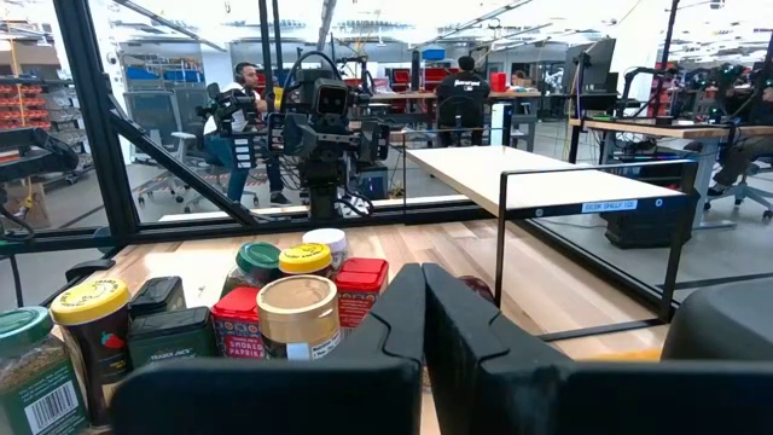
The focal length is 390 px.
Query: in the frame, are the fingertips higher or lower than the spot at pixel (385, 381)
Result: The fingertips are higher in the frame.
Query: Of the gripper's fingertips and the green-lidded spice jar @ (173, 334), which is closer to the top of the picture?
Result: The gripper's fingertips are closer to the top edge than the green-lidded spice jar @ (173, 334).
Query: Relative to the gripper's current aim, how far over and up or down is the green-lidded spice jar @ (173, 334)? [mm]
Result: Correction is 179 mm left and 141 mm down.
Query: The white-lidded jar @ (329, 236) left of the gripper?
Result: yes
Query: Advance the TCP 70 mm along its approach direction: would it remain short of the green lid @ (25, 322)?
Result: yes
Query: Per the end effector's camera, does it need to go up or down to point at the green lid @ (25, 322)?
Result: Should be down.
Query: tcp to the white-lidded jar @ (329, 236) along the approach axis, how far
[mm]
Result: About 297 mm, forward only.
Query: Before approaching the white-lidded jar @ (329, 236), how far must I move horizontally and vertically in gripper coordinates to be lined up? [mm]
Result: The gripper should go 72 mm left and 115 mm down.
